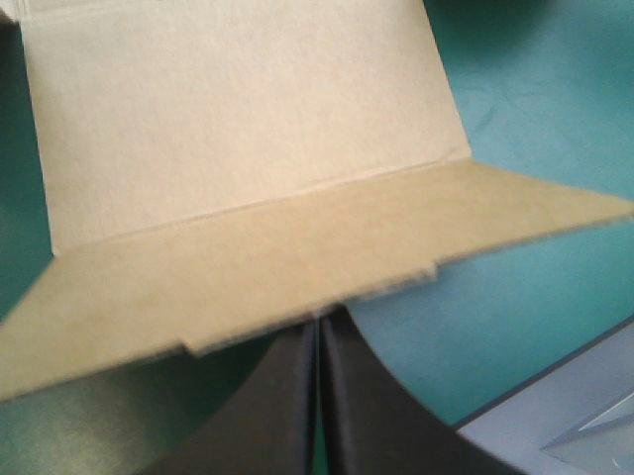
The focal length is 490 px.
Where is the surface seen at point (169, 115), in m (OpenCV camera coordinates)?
(-0.060, -0.041, 0.207)

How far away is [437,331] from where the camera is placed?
19.4cm

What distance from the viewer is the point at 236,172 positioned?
8.01 inches

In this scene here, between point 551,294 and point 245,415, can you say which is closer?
point 245,415

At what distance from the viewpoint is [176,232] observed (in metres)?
0.19

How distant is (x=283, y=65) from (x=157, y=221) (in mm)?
86

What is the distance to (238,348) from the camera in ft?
0.62

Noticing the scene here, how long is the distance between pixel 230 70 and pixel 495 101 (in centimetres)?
11.7

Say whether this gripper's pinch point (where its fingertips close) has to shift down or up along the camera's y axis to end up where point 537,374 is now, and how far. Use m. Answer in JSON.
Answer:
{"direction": "down", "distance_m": 0.032}

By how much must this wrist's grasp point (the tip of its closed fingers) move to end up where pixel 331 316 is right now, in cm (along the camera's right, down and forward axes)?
(0.2, -0.9, -1.2)

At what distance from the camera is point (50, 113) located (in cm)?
20.5

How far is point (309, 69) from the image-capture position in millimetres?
215

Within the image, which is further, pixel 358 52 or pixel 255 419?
pixel 358 52

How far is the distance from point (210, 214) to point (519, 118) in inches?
5.50

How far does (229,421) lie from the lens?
7.1 centimetres

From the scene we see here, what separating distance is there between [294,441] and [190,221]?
0.14 m

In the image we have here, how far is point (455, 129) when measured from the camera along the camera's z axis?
21.4 centimetres

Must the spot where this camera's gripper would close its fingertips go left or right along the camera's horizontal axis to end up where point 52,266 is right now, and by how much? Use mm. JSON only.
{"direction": "left", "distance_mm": 94}

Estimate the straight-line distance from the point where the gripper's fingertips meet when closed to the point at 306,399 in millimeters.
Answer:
40

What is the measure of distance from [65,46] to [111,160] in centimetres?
5.6

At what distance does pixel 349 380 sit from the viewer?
0.08 m

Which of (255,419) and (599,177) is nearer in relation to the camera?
(255,419)

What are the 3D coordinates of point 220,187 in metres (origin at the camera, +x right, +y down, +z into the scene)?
(-0.038, -0.011, 0.202)

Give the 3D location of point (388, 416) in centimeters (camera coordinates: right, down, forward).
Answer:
(1.1, 3.0, 7.2)

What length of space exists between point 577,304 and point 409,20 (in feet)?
0.46
